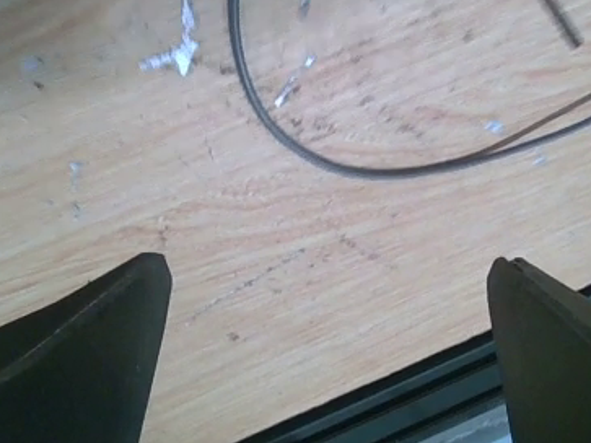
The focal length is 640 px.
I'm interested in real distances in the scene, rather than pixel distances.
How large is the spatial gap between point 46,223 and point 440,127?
13.4 cm

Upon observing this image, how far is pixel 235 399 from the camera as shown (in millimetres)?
282

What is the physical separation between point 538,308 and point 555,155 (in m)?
0.15

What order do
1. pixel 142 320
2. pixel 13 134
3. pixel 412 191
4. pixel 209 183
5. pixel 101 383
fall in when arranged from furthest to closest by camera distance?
pixel 412 191, pixel 209 183, pixel 13 134, pixel 142 320, pixel 101 383

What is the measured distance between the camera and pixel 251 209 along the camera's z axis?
0.22 m

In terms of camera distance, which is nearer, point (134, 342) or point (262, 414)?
point (134, 342)

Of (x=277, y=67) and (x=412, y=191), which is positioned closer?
(x=277, y=67)

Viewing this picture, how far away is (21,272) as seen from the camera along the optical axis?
212mm

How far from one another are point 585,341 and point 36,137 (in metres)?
0.15

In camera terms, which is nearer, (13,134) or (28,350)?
(28,350)

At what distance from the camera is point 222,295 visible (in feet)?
0.79

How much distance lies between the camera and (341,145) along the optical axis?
21.4 centimetres

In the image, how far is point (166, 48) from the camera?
0.18m

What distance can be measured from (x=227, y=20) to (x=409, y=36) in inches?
2.26

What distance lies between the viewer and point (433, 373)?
30.7 centimetres

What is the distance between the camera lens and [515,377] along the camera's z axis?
0.12 meters

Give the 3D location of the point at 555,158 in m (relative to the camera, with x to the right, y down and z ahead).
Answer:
(0.102, -0.025, 0.244)

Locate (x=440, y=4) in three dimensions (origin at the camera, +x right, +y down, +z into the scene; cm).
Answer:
(4.5, -6.7, 19.1)

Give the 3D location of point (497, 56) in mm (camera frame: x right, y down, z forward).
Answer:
(68, -55, 208)

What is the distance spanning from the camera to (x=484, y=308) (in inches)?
11.41

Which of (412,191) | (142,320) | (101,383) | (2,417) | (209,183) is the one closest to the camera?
(2,417)

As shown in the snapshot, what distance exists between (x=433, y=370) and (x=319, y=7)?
191mm

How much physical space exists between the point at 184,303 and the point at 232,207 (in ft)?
0.15
